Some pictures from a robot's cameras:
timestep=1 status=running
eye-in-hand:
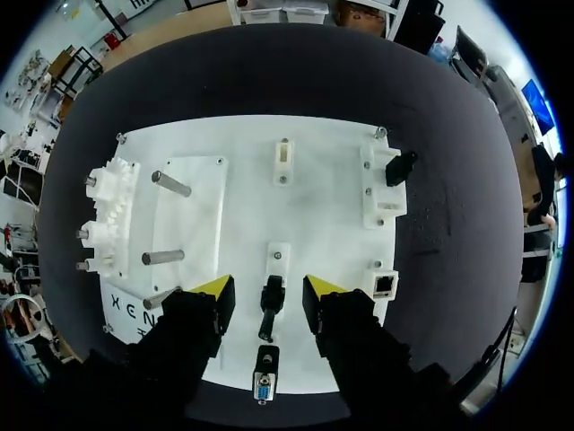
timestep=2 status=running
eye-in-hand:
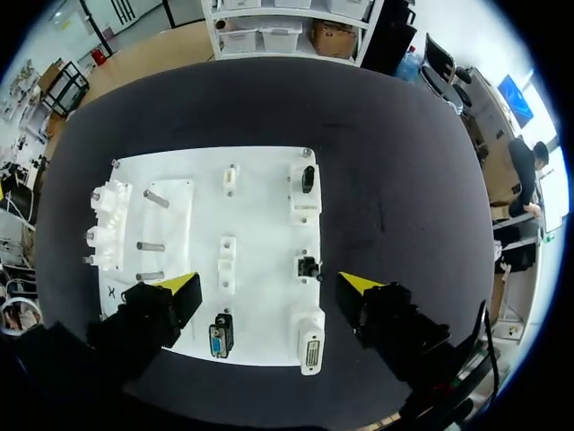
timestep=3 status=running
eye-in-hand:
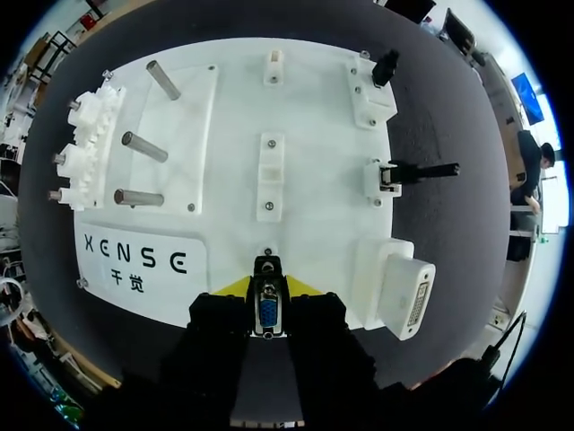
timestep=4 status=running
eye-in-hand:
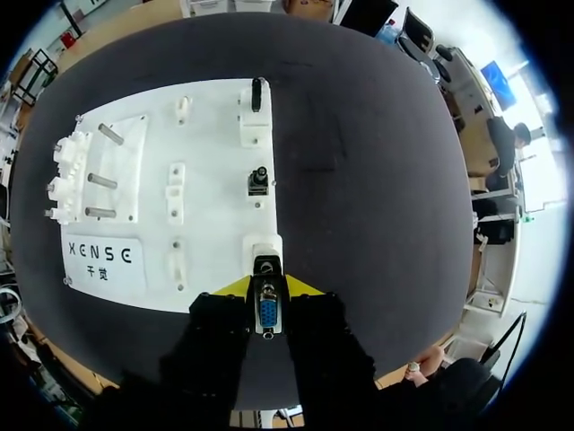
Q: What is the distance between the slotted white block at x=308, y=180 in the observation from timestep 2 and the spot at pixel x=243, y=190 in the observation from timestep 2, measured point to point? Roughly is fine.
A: 3 inches
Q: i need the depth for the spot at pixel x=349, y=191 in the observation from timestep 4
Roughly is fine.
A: 8 inches
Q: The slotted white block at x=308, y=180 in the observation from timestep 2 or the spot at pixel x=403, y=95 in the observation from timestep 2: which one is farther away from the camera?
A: The spot at pixel x=403, y=95 in the observation from timestep 2
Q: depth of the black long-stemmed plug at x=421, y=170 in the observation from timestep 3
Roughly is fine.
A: 3 inches
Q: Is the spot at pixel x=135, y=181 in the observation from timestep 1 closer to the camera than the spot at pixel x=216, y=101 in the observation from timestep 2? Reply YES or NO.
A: YES
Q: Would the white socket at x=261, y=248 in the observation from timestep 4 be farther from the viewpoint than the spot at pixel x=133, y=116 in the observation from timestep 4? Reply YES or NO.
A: NO
